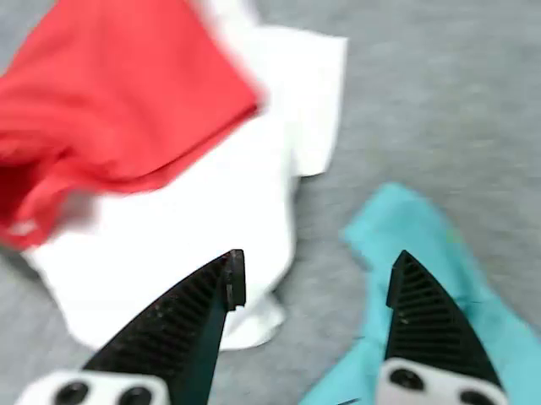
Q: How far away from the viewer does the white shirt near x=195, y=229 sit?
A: Looks like 270 mm.
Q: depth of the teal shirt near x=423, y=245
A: It's about 254 mm away.
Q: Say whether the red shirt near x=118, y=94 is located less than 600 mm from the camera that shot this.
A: yes
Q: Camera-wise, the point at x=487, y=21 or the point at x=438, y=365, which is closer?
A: That's the point at x=438, y=365.
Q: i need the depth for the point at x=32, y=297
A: It's roughly 293 mm from the lens.
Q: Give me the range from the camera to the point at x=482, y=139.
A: Approximately 291 mm.
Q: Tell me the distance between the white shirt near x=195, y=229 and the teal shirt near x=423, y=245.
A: Estimated: 154 mm.
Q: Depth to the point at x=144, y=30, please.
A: Looks like 272 mm.
